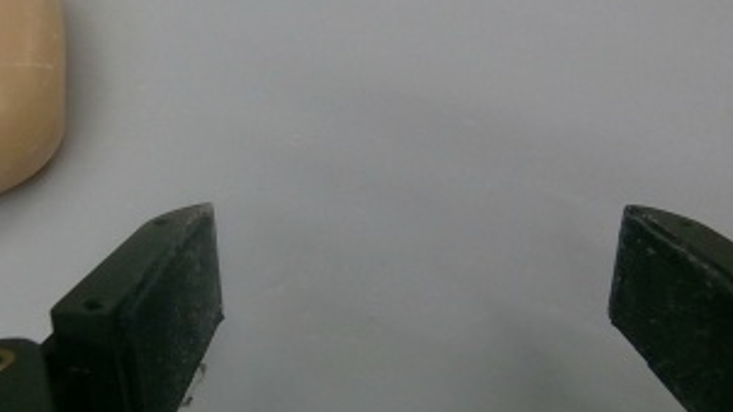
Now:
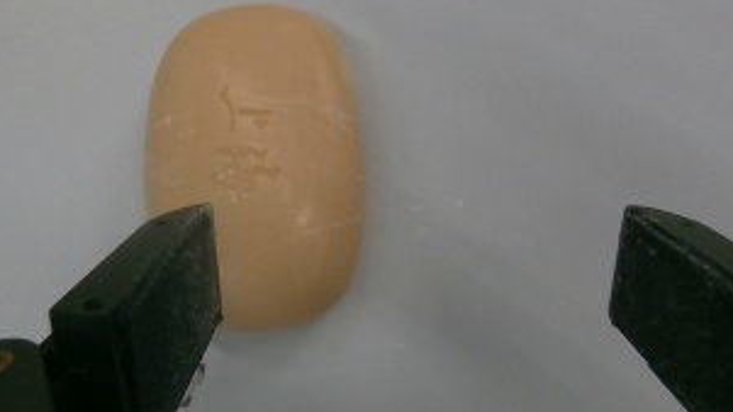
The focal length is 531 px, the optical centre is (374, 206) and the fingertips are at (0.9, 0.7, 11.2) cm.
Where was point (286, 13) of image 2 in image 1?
out of view
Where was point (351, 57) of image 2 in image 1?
out of view
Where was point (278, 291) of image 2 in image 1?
out of view
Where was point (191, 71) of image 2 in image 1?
out of view
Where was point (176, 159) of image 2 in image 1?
out of view
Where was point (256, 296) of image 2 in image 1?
out of view
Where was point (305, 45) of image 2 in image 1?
out of view
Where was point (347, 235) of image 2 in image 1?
[34, 76]
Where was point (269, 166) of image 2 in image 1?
out of view
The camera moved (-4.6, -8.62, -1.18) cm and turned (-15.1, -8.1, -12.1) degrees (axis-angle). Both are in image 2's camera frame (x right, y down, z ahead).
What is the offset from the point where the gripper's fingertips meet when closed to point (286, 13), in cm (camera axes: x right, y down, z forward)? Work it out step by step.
In image 1: out of view, so can't triangulate
Estimated depth: about 14.8 cm
Right of the camera = (x - centre x) * depth / focal length = (286 - 374) * 14.8 / 531 = -2.5 cm
Down from the camera = (y - centre y) * depth / focal length = (13 - 206) * 14.8 / 531 = -5.4 cm
Offset = (right, down, depth) - fingertips = (-2.5, -5.4, 14.8) - (0.9, 0.7, 11.2) = (-3.4, -6.1, 3.6) cm
If I closed now, would that point be between the fingertips? no
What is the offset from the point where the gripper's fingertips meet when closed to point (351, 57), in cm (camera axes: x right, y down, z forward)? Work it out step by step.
In image 1: out of view, so can't triangulate
Estimated depth: about 16.5 cm
Right of the camera = (x - centre x) * depth / focal length = (351 - 374) * 16.5 / 531 = -0.7 cm
Down from the camera = (y - centre y) * depth / focal length = (57 - 206) * 16.5 / 531 = -4.6 cm
Offset = (right, down, depth) - fingertips = (-0.7, -4.6, 16.5) - (0.9, 0.7, 11.2) = (-1.6, -5.3, 5.3) cm
If I closed now, would that point be between the fingertips? no
